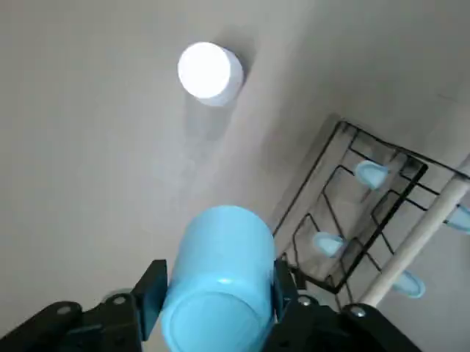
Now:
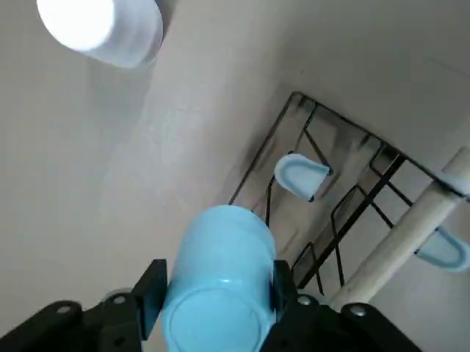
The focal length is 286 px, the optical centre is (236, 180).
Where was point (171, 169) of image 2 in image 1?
[244, 181]
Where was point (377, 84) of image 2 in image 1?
[403, 114]
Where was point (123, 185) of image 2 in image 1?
[204, 194]
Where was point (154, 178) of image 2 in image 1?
[230, 188]
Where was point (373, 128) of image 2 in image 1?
[401, 146]
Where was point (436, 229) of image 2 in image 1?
[458, 206]
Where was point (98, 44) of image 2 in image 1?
[215, 95]
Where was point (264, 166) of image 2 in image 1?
[316, 177]
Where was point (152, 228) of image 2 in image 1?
hidden
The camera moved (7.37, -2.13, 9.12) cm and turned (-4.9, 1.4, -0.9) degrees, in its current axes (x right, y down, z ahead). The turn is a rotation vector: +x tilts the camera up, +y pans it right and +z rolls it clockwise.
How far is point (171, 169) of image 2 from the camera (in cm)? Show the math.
Same point in image 1: (244, 181)
Lens distortion: small
With the camera's turn undone = (244, 181) rotated by (4.9, -1.4, 0.9) degrees = (237, 157)
Shift in x = 237 - 171 = 66 px
Pixels from centre = 237 - 236 = 1 px
Depth = (focal length · move right - pixels from centre · move ahead) / shift = (286 · 7.37 - 1 · 9.12) / 66 = (2107.82 - 9.12) / 66 = 2098.7 / 66 = 31.8 cm
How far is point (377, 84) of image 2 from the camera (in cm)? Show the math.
Same point in image 1: (403, 114)
Lens distortion: small
With the camera's turn undone = (403, 114) rotated by (4.9, -1.4, 0.9) degrees = (399, 91)
Shift in x = 399 - 377 = 22 px
Pixels from centre = 399 - 236 = 163 px
Depth = (focal length · move right - pixels from centre · move ahead) / shift = (286 · 7.37 - 163 · 9.12) / 22 = (2107.82 - 1486.56) / 22 = 621.26 / 22 = 28.2 cm
